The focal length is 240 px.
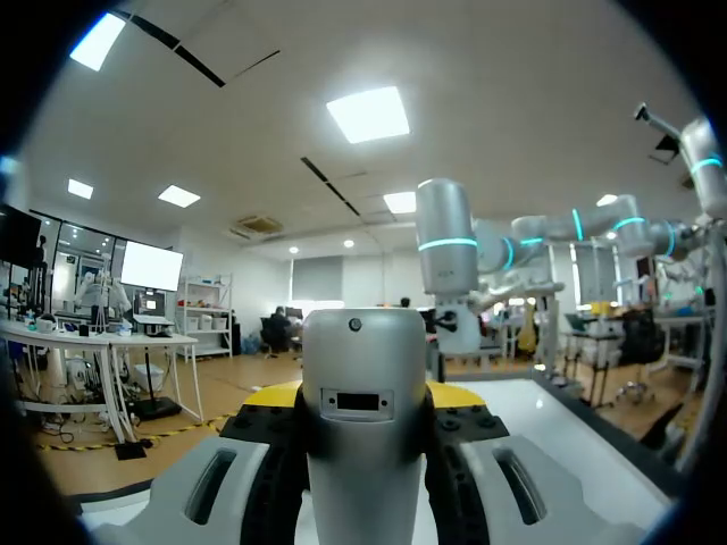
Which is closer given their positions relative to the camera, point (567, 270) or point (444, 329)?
point (444, 329)

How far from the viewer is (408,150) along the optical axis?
2.273m

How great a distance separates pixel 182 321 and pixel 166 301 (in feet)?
2.565

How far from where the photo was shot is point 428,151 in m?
2.262

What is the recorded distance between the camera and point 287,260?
19.712ft

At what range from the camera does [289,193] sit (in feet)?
10.165

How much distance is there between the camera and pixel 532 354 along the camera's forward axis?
3.680m

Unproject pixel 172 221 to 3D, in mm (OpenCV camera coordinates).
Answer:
(-3831, -1140, 3423)

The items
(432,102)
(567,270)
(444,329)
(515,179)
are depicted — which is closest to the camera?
(444,329)

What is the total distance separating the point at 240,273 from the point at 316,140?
12.721 ft

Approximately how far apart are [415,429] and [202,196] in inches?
155.14

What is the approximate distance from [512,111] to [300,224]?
3777mm

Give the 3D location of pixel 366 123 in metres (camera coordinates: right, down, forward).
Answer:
(-0.023, -1.365, 1.769)

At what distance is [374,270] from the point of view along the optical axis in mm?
5266

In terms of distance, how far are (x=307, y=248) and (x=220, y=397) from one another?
3.726 meters

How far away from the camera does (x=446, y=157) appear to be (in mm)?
2325

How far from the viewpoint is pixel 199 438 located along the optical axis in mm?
1154

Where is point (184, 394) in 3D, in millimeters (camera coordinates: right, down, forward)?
(-2024, 1254, 1840)

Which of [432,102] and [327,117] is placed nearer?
[432,102]

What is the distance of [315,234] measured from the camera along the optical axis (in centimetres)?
455.9

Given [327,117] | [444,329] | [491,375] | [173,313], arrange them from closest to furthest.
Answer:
[444,329] → [491,375] → [327,117] → [173,313]

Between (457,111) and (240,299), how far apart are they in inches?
204.97

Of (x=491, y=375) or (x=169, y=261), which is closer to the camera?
(x=491, y=375)
